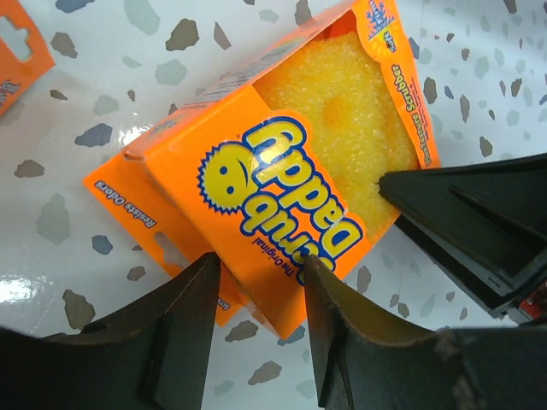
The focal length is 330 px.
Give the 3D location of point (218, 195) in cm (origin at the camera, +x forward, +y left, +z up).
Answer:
(12.6, 2.3, 0.5)

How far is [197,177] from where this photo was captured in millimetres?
121

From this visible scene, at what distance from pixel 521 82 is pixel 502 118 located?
0.04m

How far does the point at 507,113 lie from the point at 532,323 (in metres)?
0.22

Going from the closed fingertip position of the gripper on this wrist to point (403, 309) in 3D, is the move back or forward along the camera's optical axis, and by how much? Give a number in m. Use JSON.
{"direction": "forward", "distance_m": 0.090}

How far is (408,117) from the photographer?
168 millimetres

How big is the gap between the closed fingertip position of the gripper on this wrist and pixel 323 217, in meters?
0.04

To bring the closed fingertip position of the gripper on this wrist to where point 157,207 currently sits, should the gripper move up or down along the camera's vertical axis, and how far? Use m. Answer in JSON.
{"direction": "up", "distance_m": 0.025}

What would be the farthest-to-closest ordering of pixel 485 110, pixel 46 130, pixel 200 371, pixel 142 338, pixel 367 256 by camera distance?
1. pixel 485 110
2. pixel 367 256
3. pixel 46 130
4. pixel 200 371
5. pixel 142 338

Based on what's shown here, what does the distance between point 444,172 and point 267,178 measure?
90 mm

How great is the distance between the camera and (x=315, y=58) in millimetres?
144

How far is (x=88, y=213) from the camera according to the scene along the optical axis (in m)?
0.15

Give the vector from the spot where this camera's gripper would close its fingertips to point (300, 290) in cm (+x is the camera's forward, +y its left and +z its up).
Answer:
(0.2, -1.8, -1.3)

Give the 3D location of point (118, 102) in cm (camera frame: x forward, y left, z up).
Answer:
(15.2, 7.4, 4.9)

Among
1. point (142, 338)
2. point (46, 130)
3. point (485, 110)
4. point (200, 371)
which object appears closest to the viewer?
point (142, 338)

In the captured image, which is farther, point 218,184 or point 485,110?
point 485,110

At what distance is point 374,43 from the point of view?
0.15 m

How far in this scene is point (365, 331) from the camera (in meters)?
0.07

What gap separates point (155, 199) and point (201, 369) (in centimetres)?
7.2

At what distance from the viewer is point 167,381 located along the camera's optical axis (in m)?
0.08

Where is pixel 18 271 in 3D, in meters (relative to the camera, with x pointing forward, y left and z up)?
(0.138, 0.109, -0.027)

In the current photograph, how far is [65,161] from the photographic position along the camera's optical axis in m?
0.14

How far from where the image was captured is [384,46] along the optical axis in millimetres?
153

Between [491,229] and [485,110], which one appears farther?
[485,110]

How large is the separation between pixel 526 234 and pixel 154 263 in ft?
0.54

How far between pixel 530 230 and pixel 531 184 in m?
0.02
